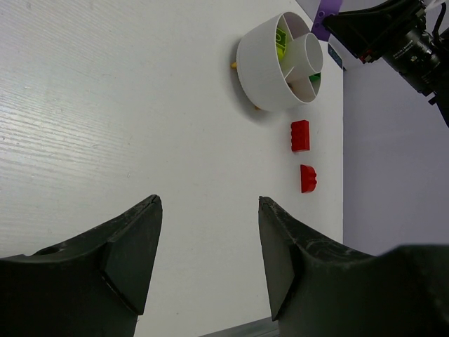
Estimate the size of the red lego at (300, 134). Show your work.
Physical size ≈ 6.4 cm
Edges: (300, 121), (300, 151)
Apparent size = 151 - 121 = 30 px
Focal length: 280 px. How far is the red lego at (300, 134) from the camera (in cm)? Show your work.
Depth = focal length × physical size / apparent size = 280 × 6.4 / 30 = 59.7 cm
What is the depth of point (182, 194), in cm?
37.8
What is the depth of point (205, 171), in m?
0.41
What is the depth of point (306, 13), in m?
0.69
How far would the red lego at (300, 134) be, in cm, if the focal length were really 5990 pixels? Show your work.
Depth = focal length × physical size / apparent size = 5990 × 6.4 / 30 = 1277.9 cm
